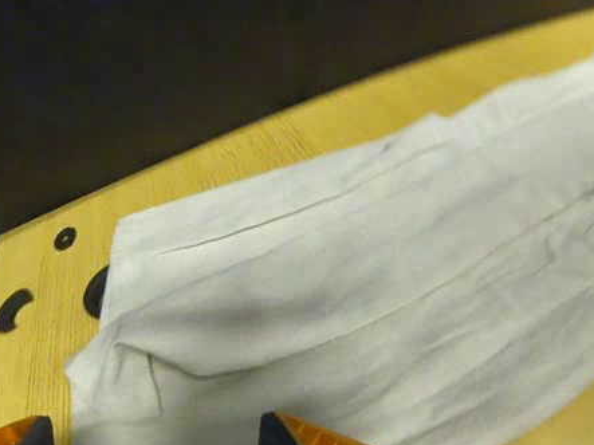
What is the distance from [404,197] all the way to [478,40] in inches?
10.17

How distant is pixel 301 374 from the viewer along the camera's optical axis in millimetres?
197

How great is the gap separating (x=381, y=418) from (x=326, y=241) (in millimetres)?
118

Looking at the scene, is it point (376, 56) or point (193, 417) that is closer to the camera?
point (193, 417)

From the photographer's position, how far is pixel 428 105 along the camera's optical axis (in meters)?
0.340

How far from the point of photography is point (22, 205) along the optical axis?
1.013 ft

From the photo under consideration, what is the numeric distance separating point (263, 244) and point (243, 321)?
61 millimetres

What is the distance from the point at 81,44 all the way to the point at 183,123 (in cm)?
11.5

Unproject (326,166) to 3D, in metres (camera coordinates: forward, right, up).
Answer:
(0.301, 0.022, 0.044)

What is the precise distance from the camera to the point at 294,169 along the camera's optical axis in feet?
1.007

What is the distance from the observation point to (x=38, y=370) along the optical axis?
0.729 feet

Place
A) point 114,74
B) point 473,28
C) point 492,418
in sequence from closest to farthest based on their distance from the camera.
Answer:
point 492,418 < point 114,74 < point 473,28

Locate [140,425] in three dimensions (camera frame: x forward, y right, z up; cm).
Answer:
(18.4, -7.1, -11.7)

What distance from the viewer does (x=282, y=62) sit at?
307mm

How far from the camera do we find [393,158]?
29.3 cm

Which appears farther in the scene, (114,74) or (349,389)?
(114,74)

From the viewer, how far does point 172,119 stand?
309 mm

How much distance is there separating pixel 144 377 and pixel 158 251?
0.100m

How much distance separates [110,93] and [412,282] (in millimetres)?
232

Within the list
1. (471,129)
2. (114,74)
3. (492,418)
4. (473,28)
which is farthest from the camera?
(473,28)

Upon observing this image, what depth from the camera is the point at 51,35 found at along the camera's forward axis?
19.8cm

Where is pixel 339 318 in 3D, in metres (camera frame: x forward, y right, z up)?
(0.216, 0.024, -0.054)

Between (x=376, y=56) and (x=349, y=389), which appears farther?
(x=376, y=56)
